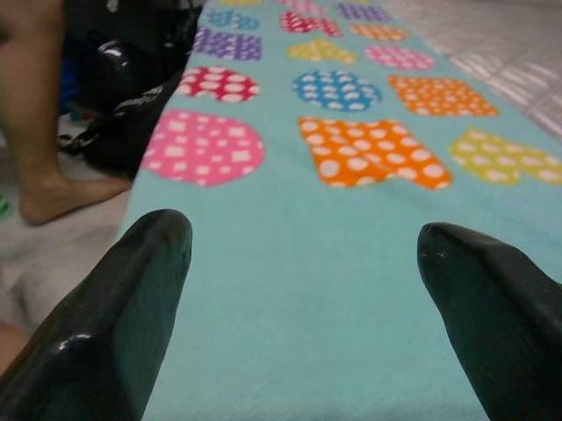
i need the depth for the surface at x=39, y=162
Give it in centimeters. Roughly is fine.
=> 76
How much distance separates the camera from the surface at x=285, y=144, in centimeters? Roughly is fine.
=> 37
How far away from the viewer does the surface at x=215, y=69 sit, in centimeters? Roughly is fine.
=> 52
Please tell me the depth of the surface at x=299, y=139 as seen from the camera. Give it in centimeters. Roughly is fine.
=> 38
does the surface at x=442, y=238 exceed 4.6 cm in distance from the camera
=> yes
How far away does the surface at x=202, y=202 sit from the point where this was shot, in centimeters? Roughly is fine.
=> 29
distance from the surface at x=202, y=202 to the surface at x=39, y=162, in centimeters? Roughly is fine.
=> 66
